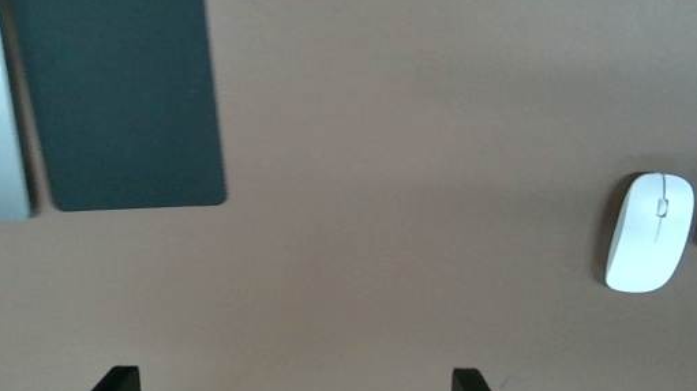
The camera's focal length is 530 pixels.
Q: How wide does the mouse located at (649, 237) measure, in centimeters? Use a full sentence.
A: The span of the mouse located at (649, 237) from edge to edge is 6.2 cm.
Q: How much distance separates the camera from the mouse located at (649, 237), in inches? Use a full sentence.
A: Relative to the camera, the mouse located at (649, 237) sits at a depth of 17.8 in.
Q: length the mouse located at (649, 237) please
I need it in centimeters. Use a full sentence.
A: The estimate for the length of the mouse located at (649, 237) is 11.0 cm.
